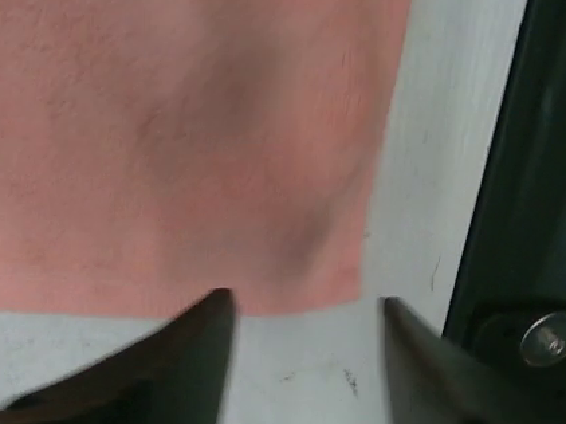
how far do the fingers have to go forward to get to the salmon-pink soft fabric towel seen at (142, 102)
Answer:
About 0.050 m along the axis.
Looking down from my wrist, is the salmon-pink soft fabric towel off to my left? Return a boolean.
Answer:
True
